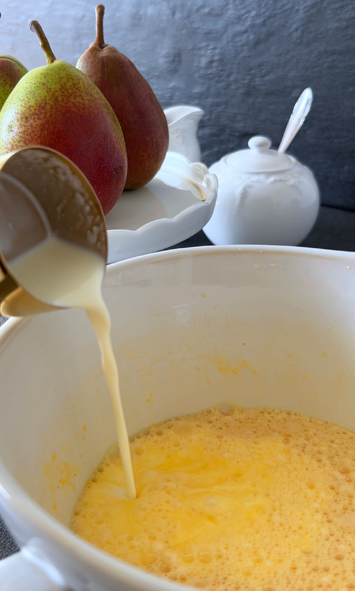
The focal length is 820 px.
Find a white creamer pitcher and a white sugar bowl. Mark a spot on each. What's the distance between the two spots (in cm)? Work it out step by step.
White creamer pitcher: pixel (184, 130), depth ≈ 84.7 cm
White sugar bowl: pixel (262, 198), depth ≈ 73.7 cm
Gap in the image plane ≈ 10.7 cm
Depth gap = 84.7 - 73.7 = 11.0 cm
Distance = √(gap in the image plane² + depth gap²) = √(10.7² + 11.0²) = 15.3 cm
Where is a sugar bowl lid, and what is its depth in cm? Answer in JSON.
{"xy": [258, 157], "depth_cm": 76.4}
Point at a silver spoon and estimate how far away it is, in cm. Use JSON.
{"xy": [296, 119], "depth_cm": 77.1}
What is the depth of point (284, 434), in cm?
62.5
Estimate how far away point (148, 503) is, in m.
0.568
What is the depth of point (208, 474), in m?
0.592
